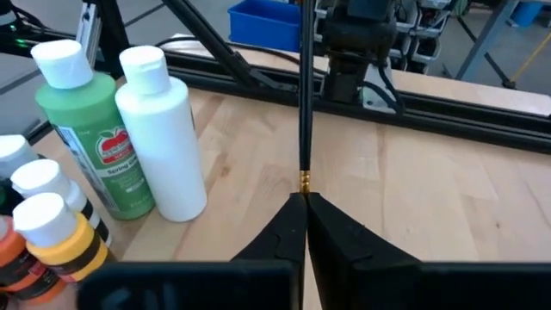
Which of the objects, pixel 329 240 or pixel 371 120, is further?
pixel 371 120

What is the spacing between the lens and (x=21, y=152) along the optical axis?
0.663ft

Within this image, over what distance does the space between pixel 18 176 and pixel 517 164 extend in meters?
0.524

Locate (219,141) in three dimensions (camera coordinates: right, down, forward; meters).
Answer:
(-0.074, -0.020, 0.364)

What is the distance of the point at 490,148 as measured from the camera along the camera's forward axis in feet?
1.280

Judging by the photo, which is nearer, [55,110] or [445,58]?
[55,110]

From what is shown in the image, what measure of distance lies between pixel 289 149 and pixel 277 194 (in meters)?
0.074

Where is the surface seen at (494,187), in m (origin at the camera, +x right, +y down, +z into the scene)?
(0.266, 0.037, 0.339)

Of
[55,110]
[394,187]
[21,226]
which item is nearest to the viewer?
[21,226]

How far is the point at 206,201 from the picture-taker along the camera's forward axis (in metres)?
0.288

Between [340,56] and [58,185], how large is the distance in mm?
331

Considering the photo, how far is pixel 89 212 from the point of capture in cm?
22.0

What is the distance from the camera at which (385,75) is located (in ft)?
1.311

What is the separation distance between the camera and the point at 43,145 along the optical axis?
34.0cm

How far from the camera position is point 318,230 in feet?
0.274

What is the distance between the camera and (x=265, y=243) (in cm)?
6.6

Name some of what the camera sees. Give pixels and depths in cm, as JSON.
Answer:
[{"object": "white bottle", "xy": [164, 137], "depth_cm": 20.1}, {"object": "green bottle", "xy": [86, 137], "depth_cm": 19.7}]

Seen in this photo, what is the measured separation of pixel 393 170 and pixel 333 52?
0.171 meters
